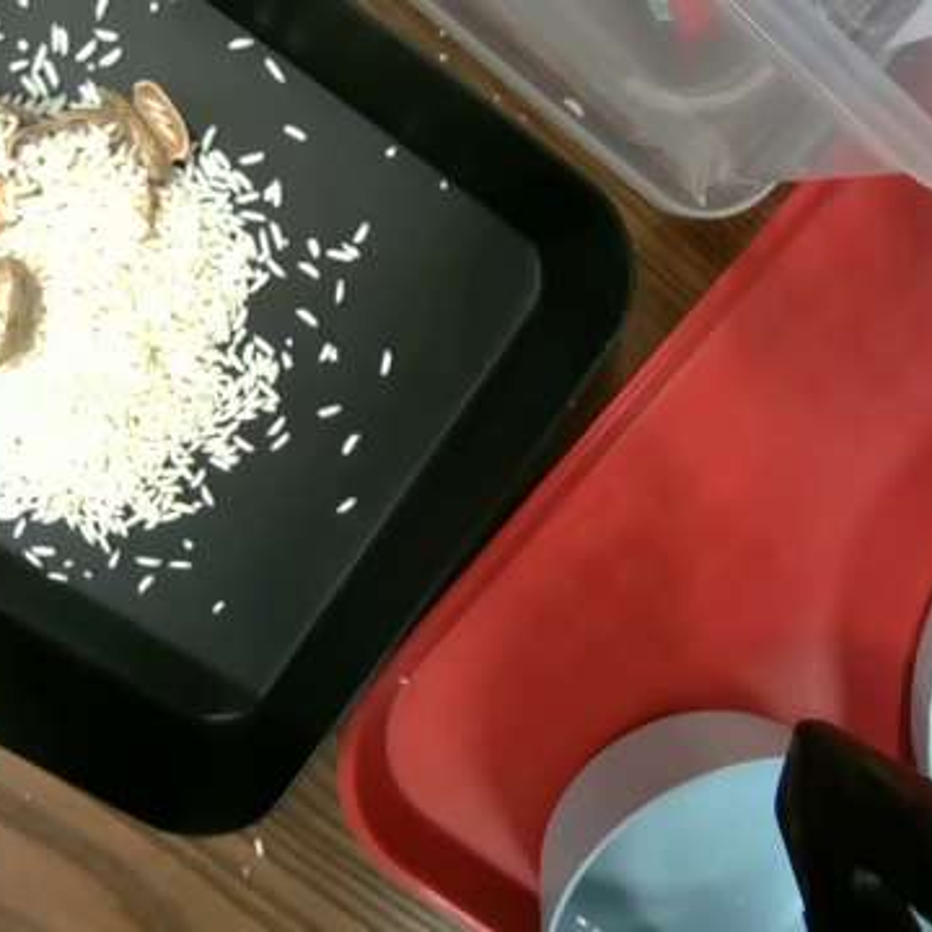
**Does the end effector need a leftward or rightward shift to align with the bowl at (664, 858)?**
Right.

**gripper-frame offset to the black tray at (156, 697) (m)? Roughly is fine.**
0.06 metres left, 0.09 metres down, 0.12 metres forward.

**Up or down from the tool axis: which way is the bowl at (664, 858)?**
Down.

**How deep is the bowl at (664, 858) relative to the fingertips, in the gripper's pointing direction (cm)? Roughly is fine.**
11 centimetres.

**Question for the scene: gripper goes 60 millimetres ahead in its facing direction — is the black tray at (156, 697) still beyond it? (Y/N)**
Y.

